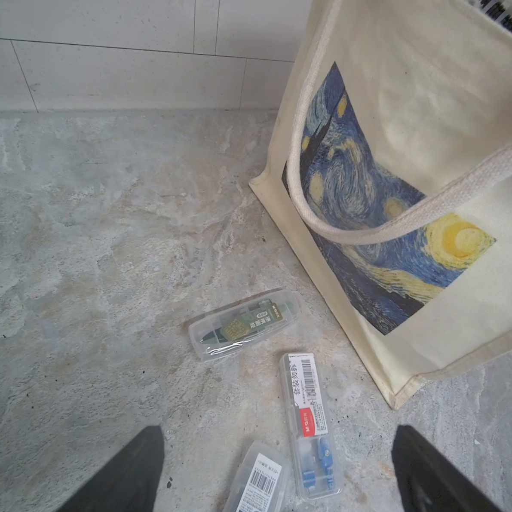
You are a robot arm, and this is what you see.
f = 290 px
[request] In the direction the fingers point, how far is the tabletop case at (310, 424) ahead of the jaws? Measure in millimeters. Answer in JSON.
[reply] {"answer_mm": 125}
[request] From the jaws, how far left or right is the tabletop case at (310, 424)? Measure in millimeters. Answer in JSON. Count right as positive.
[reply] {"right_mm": 29}
